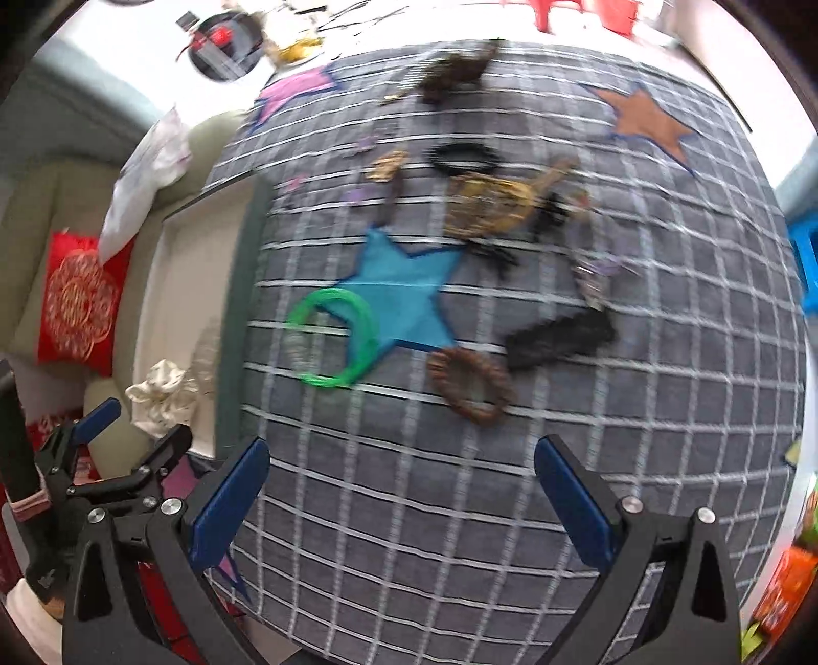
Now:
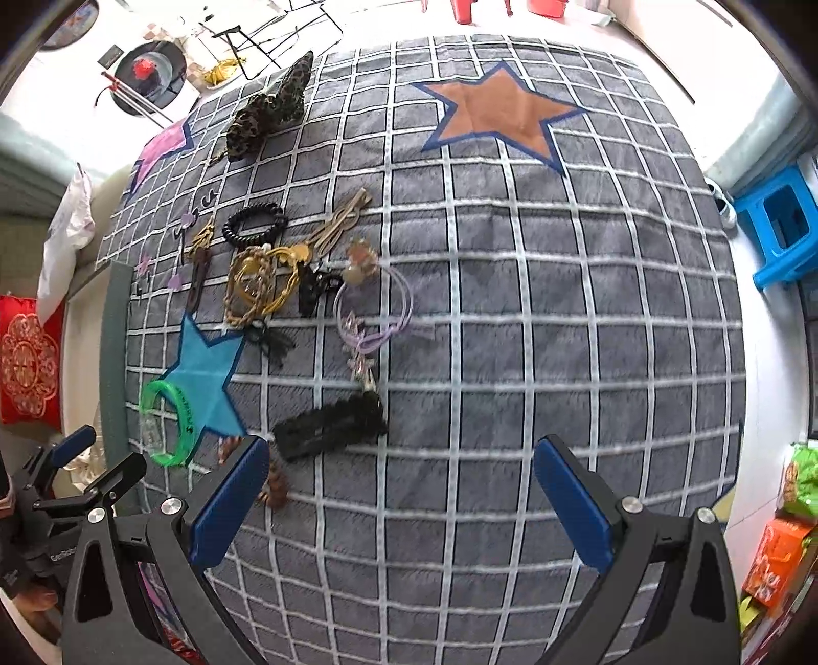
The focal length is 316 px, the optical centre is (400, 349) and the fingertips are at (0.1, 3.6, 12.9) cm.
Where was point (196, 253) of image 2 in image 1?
[392, 171]
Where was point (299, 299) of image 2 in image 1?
[522, 226]
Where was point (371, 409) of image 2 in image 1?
[607, 323]
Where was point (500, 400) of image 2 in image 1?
[681, 329]
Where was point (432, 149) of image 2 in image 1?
[609, 138]
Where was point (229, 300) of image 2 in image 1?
[446, 215]
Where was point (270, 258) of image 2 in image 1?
[494, 186]
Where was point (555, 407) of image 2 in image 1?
[711, 340]
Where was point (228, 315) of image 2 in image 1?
[447, 228]
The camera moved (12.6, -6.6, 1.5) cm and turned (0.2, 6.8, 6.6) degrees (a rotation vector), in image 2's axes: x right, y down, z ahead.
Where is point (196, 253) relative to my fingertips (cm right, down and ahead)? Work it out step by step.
In image 1: (392, 171)
Lens distortion: too large to triangulate
Depth: about 22.9 cm
Right of the camera: about -18.2 cm
Down from the camera: about -8.5 cm
Offset = (right, down, depth) - fingertips = (-18.2, -8.5, 22.9) - (0.1, 3.6, 12.9) = (-18.3, -12.1, 10.0) cm
Is that point where the fingertips would close? no
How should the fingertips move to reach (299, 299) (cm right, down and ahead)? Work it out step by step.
In image 1: (522, 226)
Lens distortion: too large to triangulate
Depth: about 19.6 cm
Right of the camera: about -6.6 cm
Down from the camera: about -3.2 cm
Offset = (right, down, depth) - fingertips = (-6.6, -3.2, 19.6) - (0.1, 3.6, 12.9) = (-6.7, -6.8, 6.7) cm
Is that point where the fingertips would close? no
